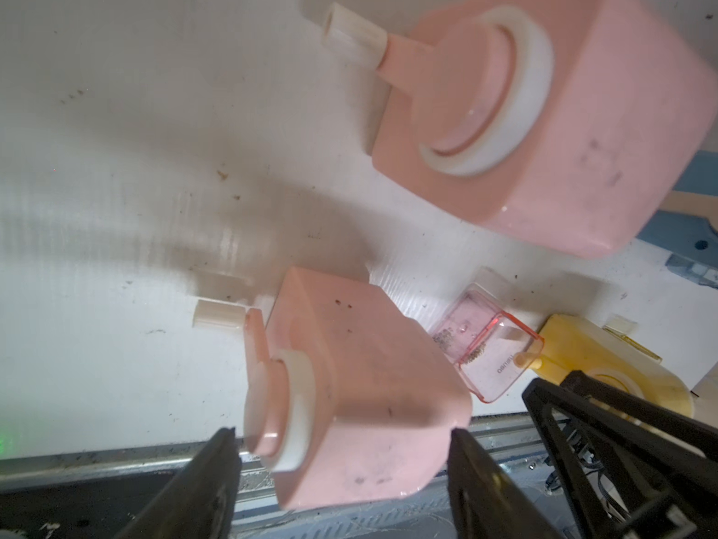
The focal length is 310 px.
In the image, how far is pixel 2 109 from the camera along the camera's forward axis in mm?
83

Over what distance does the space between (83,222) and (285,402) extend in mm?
92

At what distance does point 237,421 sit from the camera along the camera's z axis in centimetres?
17.4

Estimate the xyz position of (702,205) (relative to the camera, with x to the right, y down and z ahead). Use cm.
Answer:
(19.4, -3.4, 18.5)

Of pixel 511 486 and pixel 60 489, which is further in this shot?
pixel 60 489

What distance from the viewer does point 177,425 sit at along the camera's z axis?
6.23 inches

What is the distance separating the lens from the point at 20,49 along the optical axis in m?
0.08

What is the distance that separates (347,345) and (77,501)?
0.16m

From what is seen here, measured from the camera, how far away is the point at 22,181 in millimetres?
92

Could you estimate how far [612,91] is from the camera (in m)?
0.07

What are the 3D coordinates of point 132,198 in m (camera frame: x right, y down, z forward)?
(-0.081, -0.024, 0.106)

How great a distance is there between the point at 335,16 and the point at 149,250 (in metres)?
0.10

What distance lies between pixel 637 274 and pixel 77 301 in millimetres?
385

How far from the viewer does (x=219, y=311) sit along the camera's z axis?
0.403ft

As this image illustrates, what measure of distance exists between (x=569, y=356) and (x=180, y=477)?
0.25 meters

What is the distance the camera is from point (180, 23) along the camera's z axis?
0.299 ft

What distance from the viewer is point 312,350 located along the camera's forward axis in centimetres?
9.9

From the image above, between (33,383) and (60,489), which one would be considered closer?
(33,383)

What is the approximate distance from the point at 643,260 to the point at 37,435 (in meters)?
0.41

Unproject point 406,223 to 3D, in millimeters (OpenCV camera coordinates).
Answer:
(24, -22, 158)

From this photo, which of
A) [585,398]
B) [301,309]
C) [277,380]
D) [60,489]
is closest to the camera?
[277,380]

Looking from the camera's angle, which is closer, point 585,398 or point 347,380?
point 347,380

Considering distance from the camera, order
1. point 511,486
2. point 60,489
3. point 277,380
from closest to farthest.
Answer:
point 511,486, point 277,380, point 60,489
